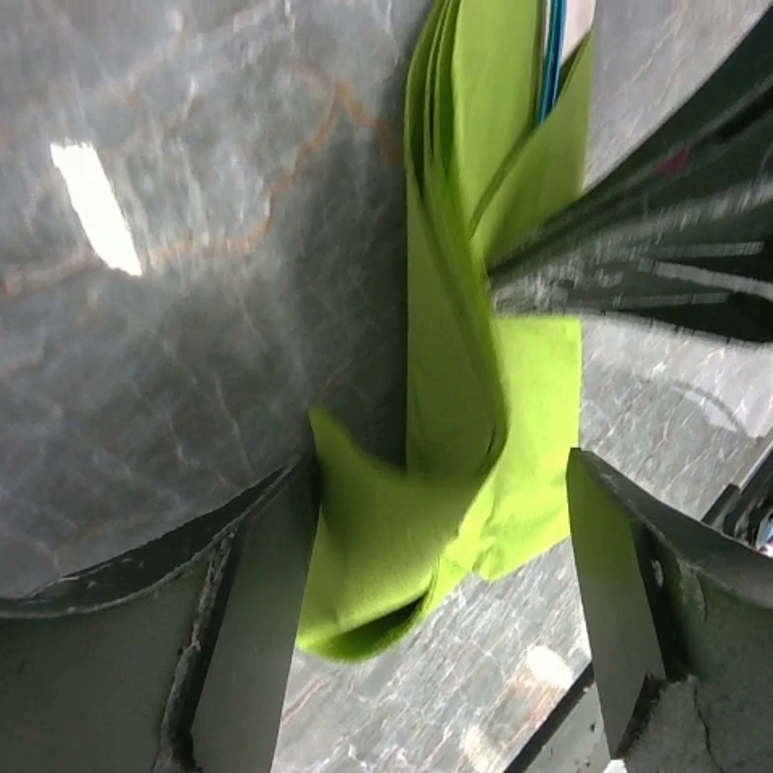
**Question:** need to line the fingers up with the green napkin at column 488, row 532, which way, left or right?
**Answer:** Right.

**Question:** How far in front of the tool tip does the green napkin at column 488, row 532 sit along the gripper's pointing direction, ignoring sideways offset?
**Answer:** Roughly 0.015 m.

